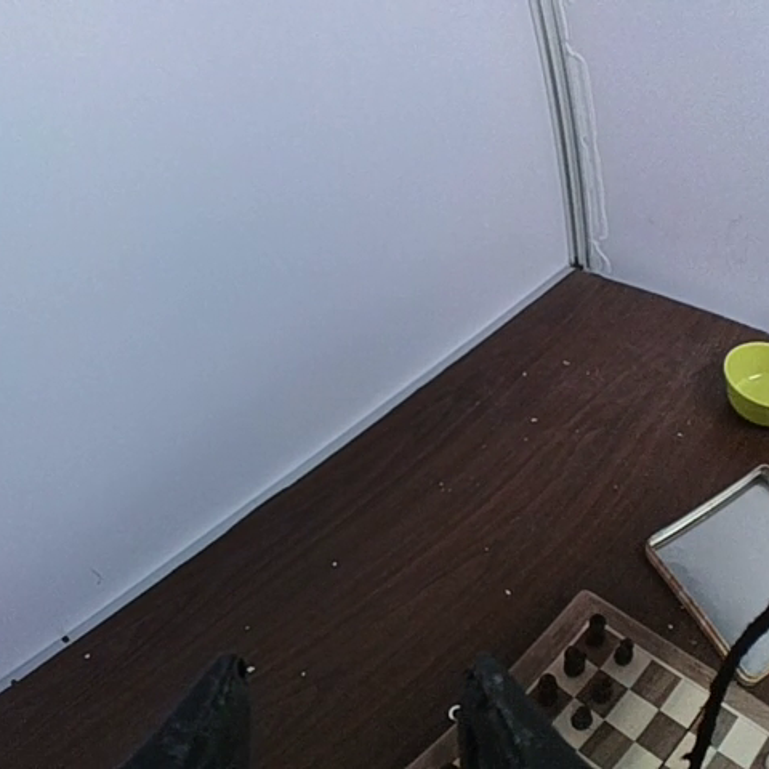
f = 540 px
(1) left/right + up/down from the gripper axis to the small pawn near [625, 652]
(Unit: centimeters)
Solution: right by 20.5 cm, then down by 22.6 cm
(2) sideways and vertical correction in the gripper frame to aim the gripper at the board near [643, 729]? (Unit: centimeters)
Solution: right by 20.9 cm, then down by 25.3 cm
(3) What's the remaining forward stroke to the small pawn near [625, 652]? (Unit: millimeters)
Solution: around 171 mm
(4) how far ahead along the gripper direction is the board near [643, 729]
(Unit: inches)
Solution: around 4.5 in
